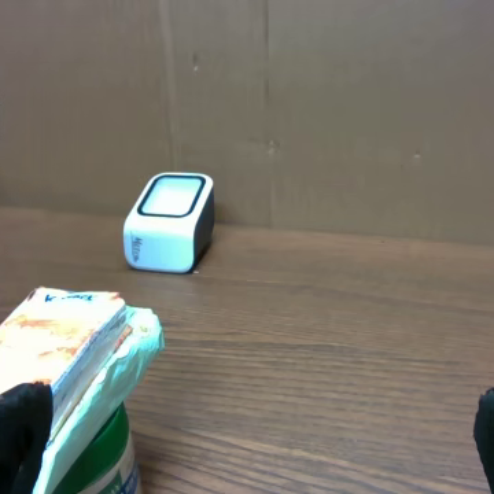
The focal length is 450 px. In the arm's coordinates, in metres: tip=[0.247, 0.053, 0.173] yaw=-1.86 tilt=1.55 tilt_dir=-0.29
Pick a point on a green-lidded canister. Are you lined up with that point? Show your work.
Green-lidded canister: pixel (102, 474)
Where the gripper would land, going straight down: below the picture
Error right in the picture ~ -0.081 m
Error up in the picture ~ 0.073 m
Picture right, in the arm's axes = (cos(yaw), sin(yaw)) = (cos(-1.86), sin(-1.86)) = (-0.285, -0.958)
Picture up, in the arm's axes = (-sin(yaw), cos(yaw)) = (0.958, -0.285)
Move = error right * picture right + error up * picture up = -0.081 * (-0.285, -0.958) + 0.073 * (0.958, -0.285) = (0.093, 0.057) m
Goal = tip + move = (0.247, 0.053) + (0.093, 0.057) = (0.340, 0.110) m
Length of the move = sqrt(0.093**2 + 0.057**2) = 0.109 m
Lined up (within 0.02 m)? 0.109 >= 0.02, so no
